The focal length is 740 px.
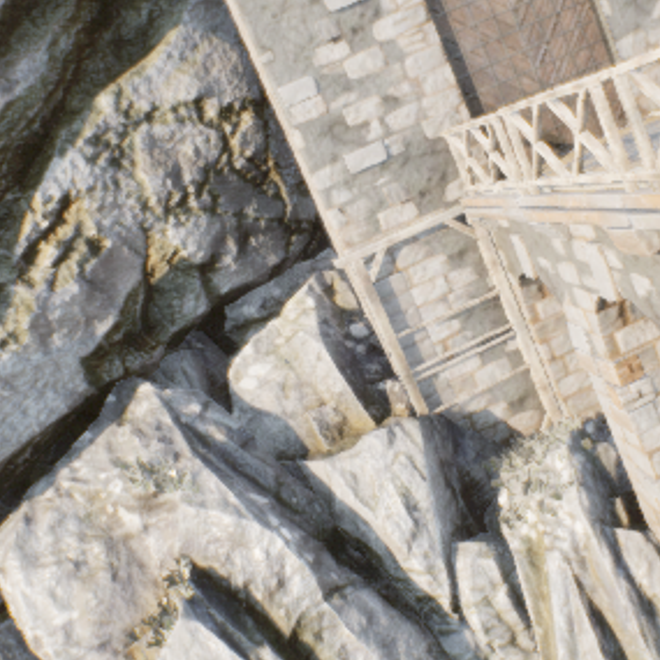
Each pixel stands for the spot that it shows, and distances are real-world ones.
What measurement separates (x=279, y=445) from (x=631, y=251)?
772 cm

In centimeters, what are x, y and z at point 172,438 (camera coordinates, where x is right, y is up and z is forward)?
(-258, -178, 1277)

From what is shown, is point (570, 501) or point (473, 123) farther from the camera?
point (570, 501)

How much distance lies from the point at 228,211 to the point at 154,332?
2.62 m

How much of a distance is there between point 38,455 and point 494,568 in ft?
26.4

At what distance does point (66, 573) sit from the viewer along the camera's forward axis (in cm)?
1234

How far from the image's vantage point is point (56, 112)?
13182 millimetres

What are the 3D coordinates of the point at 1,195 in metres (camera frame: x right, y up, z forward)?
(-5.43, 2.28, 12.73)

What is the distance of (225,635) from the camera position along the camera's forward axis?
37.0 feet

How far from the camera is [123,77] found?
13.4 m

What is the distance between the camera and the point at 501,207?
36.1 ft

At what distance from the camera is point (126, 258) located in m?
13.2

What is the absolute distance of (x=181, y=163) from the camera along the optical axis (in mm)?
13627

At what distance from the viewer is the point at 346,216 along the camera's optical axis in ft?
42.2

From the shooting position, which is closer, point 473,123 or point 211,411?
point 473,123

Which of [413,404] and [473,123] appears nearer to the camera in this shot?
[473,123]

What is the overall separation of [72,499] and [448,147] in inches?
343

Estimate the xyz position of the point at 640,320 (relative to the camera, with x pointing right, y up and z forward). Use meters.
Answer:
(4.30, 0.14, 9.90)

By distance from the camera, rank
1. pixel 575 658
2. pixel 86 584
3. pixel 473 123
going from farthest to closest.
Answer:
1. pixel 86 584
2. pixel 575 658
3. pixel 473 123

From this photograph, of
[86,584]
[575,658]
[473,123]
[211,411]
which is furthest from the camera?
[211,411]

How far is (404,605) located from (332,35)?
31.2 ft

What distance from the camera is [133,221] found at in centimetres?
1328

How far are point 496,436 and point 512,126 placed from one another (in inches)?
260
